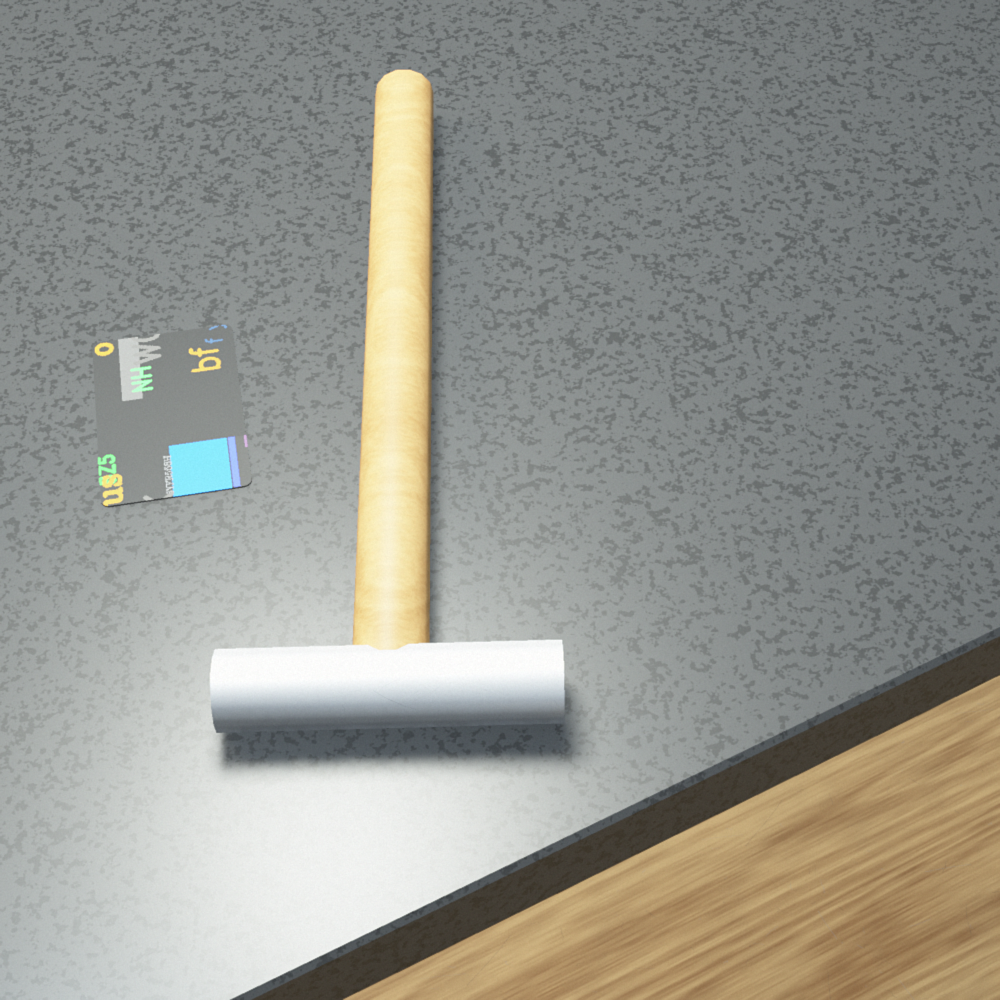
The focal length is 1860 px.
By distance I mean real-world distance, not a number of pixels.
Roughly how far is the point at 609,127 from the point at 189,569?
28.9 cm

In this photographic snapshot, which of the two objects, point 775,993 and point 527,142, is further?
point 775,993

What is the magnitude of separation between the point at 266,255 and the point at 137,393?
89 millimetres

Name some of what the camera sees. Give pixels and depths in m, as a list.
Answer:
- hammer (393, 509): 0.626 m

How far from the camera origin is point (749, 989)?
5.007ft

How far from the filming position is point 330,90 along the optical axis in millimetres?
826

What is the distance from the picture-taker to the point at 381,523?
2.043ft

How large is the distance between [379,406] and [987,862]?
1101mm

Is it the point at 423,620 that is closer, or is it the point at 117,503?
the point at 423,620

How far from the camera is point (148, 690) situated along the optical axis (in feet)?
2.00

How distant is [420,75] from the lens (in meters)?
0.79

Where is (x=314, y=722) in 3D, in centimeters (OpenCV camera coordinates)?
(-5.8, 7.0, 58.4)

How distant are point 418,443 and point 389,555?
0.05m

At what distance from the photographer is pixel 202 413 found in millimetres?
693

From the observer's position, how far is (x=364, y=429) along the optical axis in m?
0.66

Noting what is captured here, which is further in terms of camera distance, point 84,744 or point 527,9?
point 527,9

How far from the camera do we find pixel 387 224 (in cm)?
72.6

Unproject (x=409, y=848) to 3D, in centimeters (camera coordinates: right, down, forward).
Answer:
(-2.8, 10.6, 56.9)
